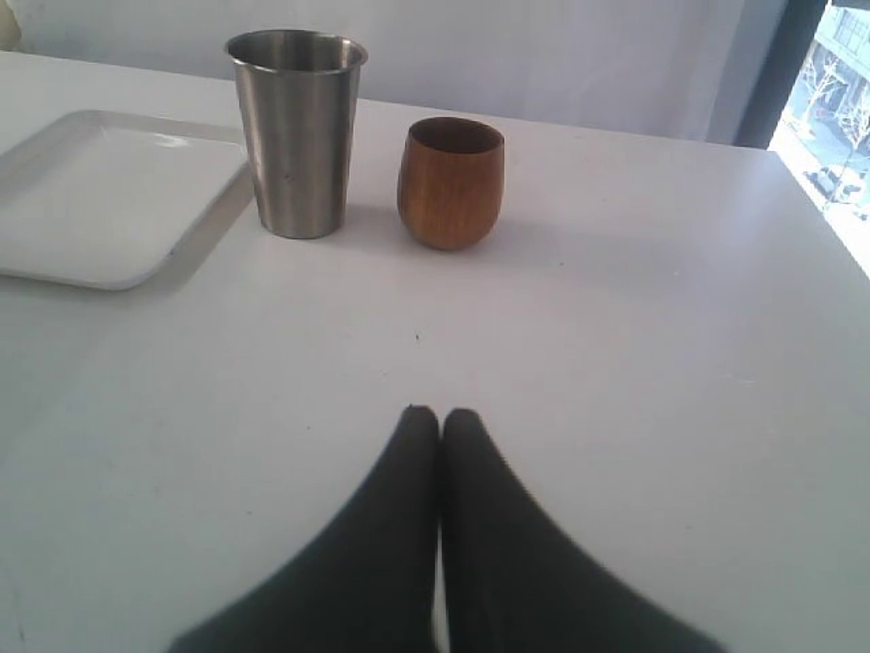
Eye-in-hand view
How wide is the brown cup at <451, 177> from the gripper's point of view? A rough figure will do. Use a full sentence. The span of the brown cup at <451, 177> from edge to edge is 74 mm.
how far apart the white tray at <103, 189> and the brown cup at <451, 177>
A rough figure will do. Use a full sentence. The vector from the white tray at <103, 189> to the brown cup at <451, 177> has a length of 279 mm.
